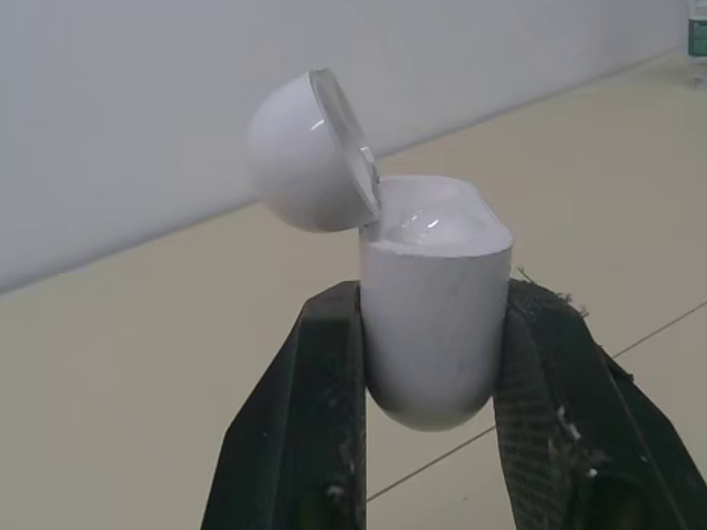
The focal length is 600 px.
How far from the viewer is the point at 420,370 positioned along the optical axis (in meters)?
0.08

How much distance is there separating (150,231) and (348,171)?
598 mm

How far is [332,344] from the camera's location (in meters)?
0.07

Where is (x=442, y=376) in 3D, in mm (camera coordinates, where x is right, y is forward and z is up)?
(12, 79, -15)

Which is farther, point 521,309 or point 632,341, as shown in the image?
point 632,341

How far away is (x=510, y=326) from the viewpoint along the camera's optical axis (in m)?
0.08

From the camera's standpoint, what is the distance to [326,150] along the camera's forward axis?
0.240 feet

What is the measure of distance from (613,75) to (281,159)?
85.8 centimetres

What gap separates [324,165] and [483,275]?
0.079 feet

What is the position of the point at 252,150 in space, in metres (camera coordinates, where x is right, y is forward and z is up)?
(-0.013, 0.077, 0.015)

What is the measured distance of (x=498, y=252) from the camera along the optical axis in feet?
0.25

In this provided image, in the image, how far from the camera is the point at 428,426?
0.08 m

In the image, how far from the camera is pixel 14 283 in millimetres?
597

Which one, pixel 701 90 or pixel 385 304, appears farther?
pixel 701 90

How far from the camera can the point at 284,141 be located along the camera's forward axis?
0.07 m

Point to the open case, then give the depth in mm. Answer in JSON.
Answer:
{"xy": [439, 272], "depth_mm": 74}

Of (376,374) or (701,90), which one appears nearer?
(376,374)
